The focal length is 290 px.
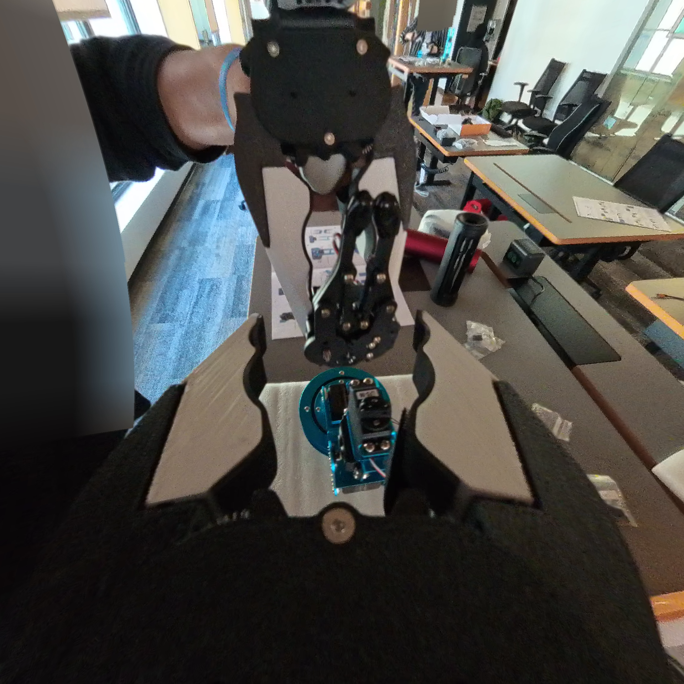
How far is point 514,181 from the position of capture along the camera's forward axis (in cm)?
190.1

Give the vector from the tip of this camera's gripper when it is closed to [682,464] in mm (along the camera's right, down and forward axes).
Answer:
(471, 184, 244)

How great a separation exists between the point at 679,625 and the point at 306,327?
396mm

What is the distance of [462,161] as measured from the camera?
4287 mm

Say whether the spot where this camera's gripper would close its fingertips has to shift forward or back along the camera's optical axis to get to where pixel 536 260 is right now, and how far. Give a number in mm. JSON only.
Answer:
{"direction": "forward", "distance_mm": 505}

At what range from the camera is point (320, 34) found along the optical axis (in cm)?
13.8

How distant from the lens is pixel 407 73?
3.37m

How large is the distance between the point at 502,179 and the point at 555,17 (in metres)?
4.99

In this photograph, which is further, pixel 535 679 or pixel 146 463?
pixel 146 463

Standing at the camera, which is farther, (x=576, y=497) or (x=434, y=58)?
(x=434, y=58)

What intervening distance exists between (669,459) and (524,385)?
0.19 metres

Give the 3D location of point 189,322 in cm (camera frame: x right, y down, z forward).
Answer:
(-109.5, -14.0, 206.3)

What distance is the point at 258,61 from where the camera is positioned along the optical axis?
5.39 inches

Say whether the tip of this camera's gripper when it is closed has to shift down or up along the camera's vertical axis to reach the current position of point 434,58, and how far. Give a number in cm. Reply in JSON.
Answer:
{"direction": "up", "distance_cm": 360.4}

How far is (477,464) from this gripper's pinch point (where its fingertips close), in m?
0.10

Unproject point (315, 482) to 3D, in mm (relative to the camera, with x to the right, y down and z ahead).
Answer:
(-35, 187, 381)

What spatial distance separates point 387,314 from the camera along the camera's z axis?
0.15 m

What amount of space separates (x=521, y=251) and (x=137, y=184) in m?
3.56

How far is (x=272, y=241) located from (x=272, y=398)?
0.34 m

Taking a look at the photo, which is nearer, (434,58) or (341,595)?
(341,595)

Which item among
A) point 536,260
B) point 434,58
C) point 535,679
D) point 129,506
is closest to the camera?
point 535,679

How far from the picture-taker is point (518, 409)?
0.08m

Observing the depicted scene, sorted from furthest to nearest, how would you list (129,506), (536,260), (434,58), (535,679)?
(434,58)
(536,260)
(129,506)
(535,679)

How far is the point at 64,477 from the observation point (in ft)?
0.91

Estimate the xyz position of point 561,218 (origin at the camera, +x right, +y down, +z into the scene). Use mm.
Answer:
(1203, -676, 1572)

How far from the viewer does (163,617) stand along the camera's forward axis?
0.04 metres

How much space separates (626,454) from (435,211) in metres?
0.64
